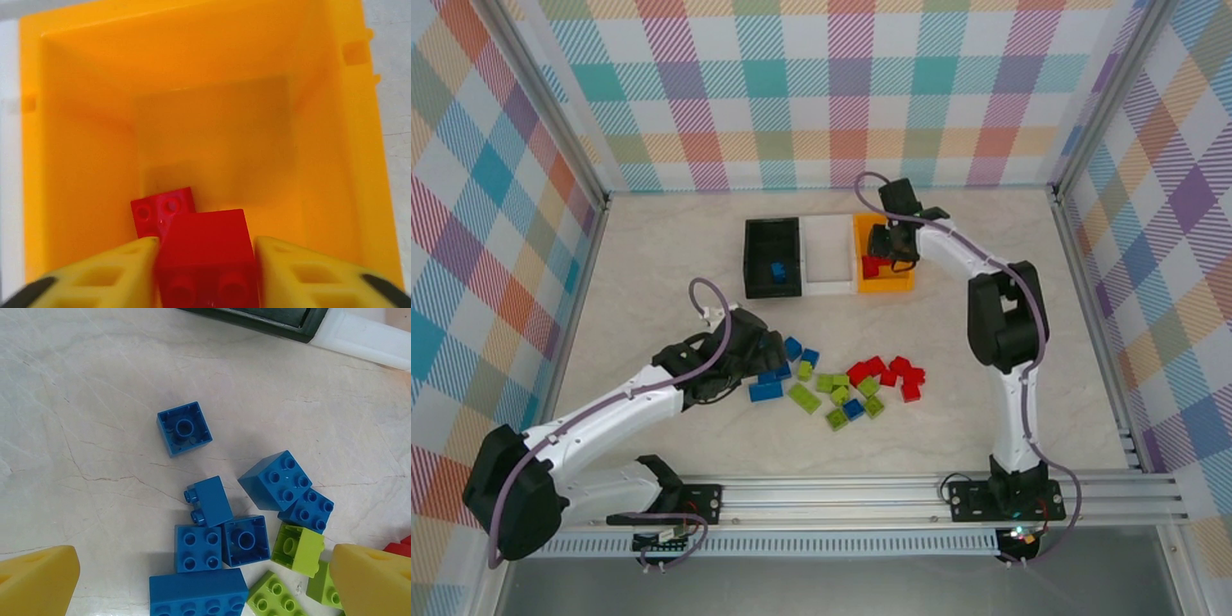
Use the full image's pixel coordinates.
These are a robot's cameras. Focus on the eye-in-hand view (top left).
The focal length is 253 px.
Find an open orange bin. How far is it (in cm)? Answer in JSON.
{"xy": [83, 167], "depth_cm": 12.1}
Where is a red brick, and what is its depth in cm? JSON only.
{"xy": [205, 241], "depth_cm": 8.6}
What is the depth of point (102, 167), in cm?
13.4
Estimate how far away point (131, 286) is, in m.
0.060
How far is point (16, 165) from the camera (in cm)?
18.4
